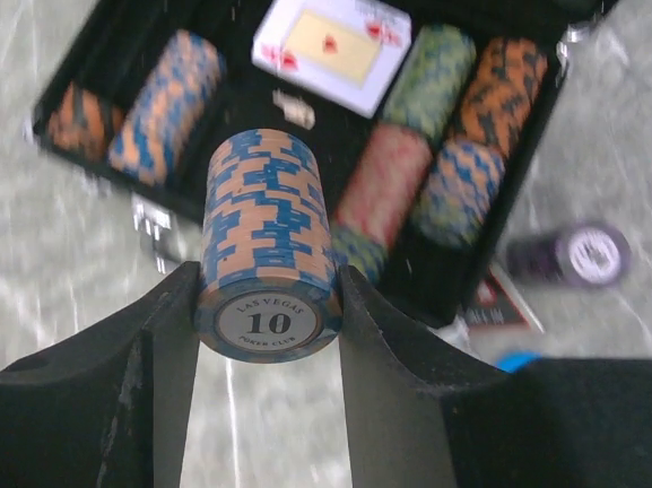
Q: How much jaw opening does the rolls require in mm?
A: 40 mm
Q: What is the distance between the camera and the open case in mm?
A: 350 mm
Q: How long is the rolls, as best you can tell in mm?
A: 97 mm
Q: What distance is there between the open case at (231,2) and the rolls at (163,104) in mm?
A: 105 mm
